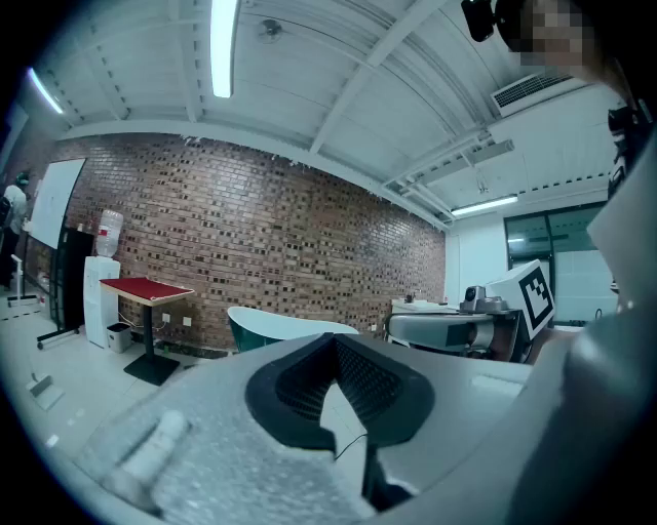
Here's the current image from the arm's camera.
<question>i need the depth for pixel (348, 157)</question>
<answer>~2.10 metres.</answer>
<question>Camera distance of pixel (436, 185)?</question>
<answer>~2.30 metres.</answer>
<question>Guess how far pixel (254, 252) is from the lens.</question>
<answer>~1.53 metres.</answer>
<question>How much is the distance from pixel (254, 252) to pixel (348, 157)?</question>
<answer>~1.91 metres.</answer>
<question>how far pixel (395, 195) from pixel (436, 185)</question>
<answer>~0.85 metres.</answer>
<question>What distance separates pixel (346, 276) from the camera?</question>
<answer>~2.00 metres.</answer>
